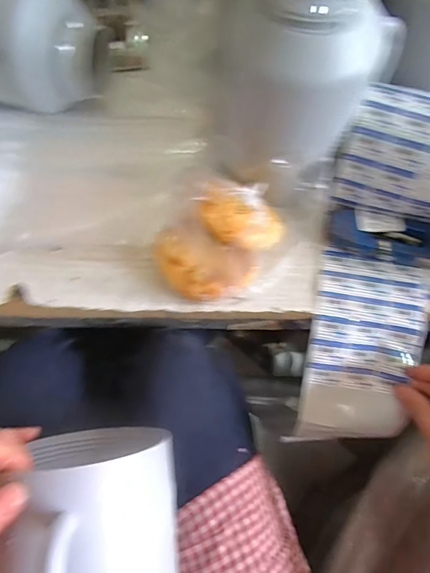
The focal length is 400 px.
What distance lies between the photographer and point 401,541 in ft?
1.465

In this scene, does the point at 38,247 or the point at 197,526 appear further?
the point at 38,247

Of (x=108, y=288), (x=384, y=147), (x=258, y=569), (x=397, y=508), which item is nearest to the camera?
(x=258, y=569)

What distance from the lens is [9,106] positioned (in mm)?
447

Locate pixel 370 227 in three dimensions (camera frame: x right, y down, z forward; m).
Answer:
(0.160, -0.061, 0.414)

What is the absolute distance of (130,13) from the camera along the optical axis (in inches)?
20.46

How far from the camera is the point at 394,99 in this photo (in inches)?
14.45

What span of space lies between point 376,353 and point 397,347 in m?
0.022

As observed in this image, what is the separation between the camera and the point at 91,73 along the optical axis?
1.387 ft

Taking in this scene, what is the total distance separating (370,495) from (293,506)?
0.442m

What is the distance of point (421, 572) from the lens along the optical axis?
16.55 inches

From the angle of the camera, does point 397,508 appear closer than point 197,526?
No

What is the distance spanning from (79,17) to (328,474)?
2.986 ft

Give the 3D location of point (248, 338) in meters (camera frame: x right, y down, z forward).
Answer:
(0.084, 0.130, 1.003)

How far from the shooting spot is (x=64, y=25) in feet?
1.337

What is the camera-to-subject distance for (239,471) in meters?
0.363

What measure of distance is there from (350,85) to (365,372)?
26.8 cm

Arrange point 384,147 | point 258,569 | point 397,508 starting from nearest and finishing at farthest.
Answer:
point 258,569, point 384,147, point 397,508

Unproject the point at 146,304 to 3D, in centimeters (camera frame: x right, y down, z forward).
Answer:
(-6.9, 1.9, 40.6)

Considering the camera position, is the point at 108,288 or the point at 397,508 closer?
the point at 108,288

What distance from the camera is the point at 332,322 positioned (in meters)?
0.401

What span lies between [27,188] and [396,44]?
1.354 feet

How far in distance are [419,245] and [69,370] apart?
1.257ft
